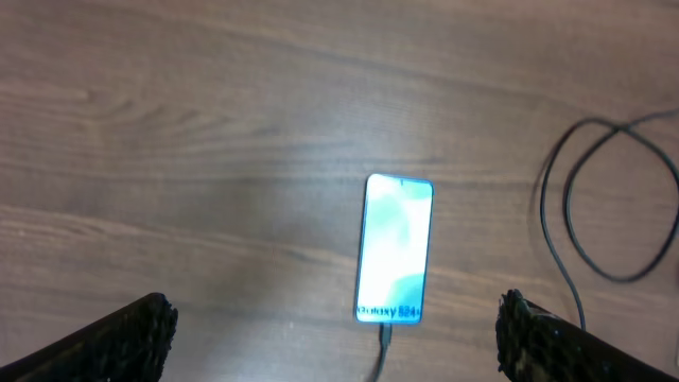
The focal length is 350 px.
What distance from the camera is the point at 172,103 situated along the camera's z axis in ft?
1.140

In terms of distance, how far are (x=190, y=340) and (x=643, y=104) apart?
1.991 feet

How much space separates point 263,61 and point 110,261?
25.4cm

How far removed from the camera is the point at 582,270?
422 millimetres

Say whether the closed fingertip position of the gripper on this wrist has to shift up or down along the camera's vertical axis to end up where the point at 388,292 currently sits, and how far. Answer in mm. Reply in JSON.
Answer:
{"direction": "down", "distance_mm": 76}

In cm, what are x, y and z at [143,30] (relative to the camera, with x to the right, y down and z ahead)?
(-19.8, -16.2, 34.3)

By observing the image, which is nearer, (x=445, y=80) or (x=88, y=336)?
(x=88, y=336)

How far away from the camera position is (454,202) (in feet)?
1.295

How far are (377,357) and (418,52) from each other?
1.128 feet

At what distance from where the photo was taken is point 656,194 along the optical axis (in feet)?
1.439

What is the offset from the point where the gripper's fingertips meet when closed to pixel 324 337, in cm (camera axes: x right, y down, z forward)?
(-1.7, 12.4, 27.6)

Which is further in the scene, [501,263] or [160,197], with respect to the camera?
[501,263]

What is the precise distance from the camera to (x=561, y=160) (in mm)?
417

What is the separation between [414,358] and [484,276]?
12.4 centimetres

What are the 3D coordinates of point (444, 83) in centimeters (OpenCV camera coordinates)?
(11.8, -12.4, 39.3)

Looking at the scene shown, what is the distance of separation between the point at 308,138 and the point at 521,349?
30.9 centimetres

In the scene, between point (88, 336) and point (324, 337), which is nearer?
point (88, 336)

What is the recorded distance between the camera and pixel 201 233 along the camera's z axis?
352mm

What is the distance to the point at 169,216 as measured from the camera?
347mm

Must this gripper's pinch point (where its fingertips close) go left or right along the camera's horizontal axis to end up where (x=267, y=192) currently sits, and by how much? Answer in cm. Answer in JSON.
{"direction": "left", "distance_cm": 7.5}

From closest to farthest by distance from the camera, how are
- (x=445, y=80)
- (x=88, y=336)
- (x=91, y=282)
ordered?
(x=88, y=336) < (x=91, y=282) < (x=445, y=80)

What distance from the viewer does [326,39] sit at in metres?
0.372

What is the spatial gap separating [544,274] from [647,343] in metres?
0.174

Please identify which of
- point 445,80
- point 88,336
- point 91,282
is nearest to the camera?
point 88,336

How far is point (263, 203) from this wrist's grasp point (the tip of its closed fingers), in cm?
27.9

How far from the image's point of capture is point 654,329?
0.438m

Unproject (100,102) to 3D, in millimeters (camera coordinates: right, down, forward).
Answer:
(-237, -88, 337)
